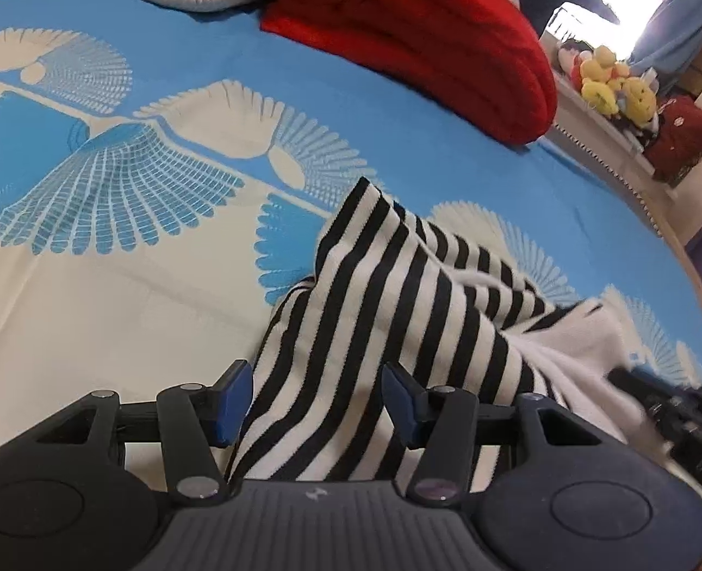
Would you say the surface at (498, 145) lies more than 49 inches from where the camera is? (yes/no) no
Would you say the surface at (640, 308) lies more than 10 inches from where the camera is? (yes/no) yes
Would you say the surface at (540, 522) lies more than 0.9 inches from where the camera is? (yes/no) yes
Would you say the surface at (542, 416) lies more than 7.1 inches from where the camera is? (yes/no) no
Would you say the surface at (198, 214) lies more than 20 inches from where the camera is? (yes/no) no
Would you say the surface at (356, 398) lies more than 3 inches from where the camera is? (yes/no) yes
please estimate depth for the surface at (252, 319)
Use a full sentence. The depth of the surface at (252, 319) is 9.8 inches.
Roughly how far is the surface at (540, 522) from the surface at (640, 308) in the actual scene? Use a full sentence. The distance of the surface at (540, 522) from the surface at (640, 308) is about 28.4 inches.
